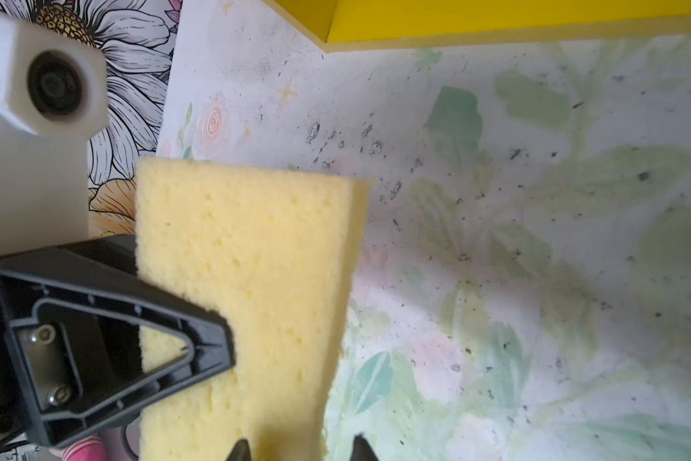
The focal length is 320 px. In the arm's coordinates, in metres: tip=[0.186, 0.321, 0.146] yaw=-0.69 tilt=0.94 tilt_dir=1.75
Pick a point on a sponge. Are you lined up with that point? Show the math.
Sponge: at (249, 237)
Spot straight below the gripper: (300, 454)
Error right in the image ≈ 0.000 m
Error up in the image ≈ 0.058 m
Image right, in the arm's axes = (cos(yaw), sin(yaw)) = (cos(-0.69), sin(-0.69)) = (0.771, -0.637)
Image up, in the arm's axes = (-sin(yaw), cos(yaw)) = (0.637, 0.771)
Move = error right * image right + error up * image up = 0.000 * (0.771, -0.637) + 0.058 * (0.637, 0.771) = (0.037, 0.045) m
Target = tip + move = (0.186, 0.321) + (0.037, 0.045) = (0.223, 0.366) m
Distance to move = sqrt(0.037^2 + 0.045^2) = 0.058 m
Lined up (within 0.02 m)? 0.058 >= 0.02, so no
